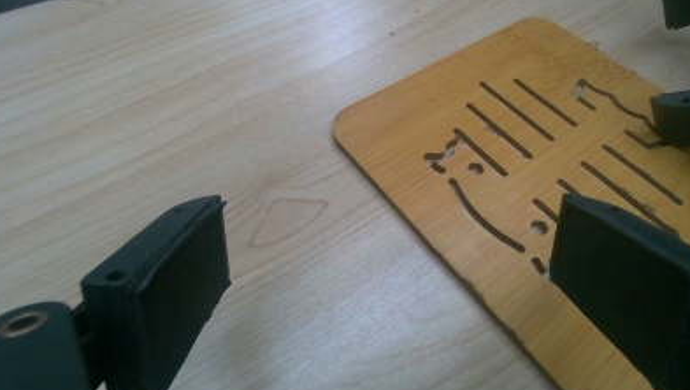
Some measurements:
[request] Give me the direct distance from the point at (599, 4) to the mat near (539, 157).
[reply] about 134 millimeters
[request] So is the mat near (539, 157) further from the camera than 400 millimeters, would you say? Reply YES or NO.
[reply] NO
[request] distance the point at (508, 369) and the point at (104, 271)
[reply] about 109 millimeters
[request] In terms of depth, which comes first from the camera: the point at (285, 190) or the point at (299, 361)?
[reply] the point at (299, 361)
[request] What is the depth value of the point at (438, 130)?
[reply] about 157 millimeters
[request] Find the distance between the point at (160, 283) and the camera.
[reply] about 64 millimeters
